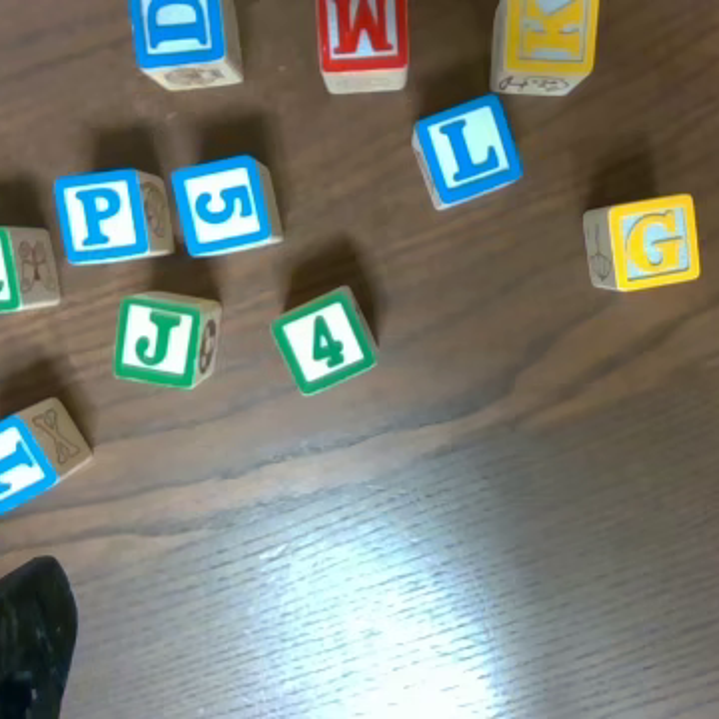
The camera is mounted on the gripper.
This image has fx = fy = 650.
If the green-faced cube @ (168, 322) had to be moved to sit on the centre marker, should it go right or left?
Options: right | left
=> right
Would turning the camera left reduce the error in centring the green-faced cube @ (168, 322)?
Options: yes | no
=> yes
